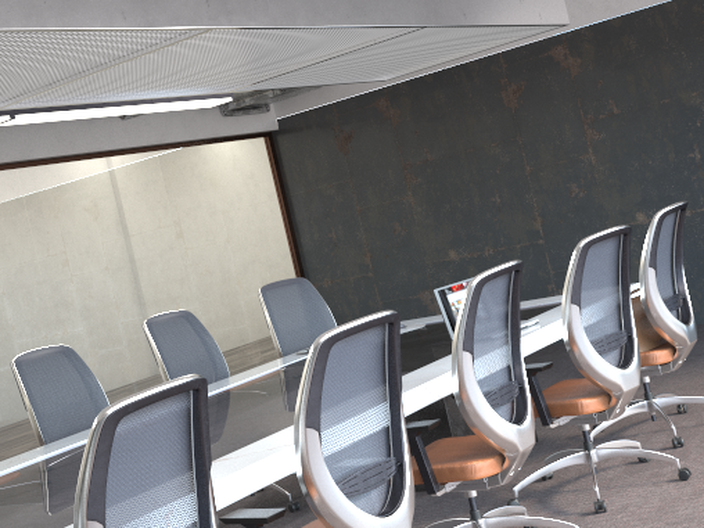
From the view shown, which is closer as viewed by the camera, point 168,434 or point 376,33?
point 168,434

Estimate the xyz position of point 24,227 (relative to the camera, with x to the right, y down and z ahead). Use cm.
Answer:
(-250, -28, 933)

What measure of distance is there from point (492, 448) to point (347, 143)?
6846 millimetres

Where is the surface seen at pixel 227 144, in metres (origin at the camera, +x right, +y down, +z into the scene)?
(-1.16, -1.11, 11.40)

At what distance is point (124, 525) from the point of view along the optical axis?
3192mm

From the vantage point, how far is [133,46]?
4.81m

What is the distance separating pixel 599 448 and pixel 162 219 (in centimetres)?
576

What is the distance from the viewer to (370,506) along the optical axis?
3.88 m

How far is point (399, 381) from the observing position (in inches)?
156

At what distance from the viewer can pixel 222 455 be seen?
4369mm

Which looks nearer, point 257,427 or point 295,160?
point 257,427

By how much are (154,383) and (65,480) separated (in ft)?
18.3

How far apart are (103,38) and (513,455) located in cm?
220

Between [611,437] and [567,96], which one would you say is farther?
[567,96]

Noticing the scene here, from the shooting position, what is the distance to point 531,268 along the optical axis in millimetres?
10576

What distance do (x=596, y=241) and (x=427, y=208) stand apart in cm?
582

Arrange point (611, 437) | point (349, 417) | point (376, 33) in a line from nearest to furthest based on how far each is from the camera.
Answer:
point (349, 417)
point (376, 33)
point (611, 437)

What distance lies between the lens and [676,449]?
6043 mm

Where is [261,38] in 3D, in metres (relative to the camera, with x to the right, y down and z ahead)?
(-0.40, -0.99, 5.33)

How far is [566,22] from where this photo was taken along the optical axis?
733 cm

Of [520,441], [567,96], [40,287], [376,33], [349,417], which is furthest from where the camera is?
[567,96]

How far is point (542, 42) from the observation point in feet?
33.4

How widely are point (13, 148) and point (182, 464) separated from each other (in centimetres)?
637
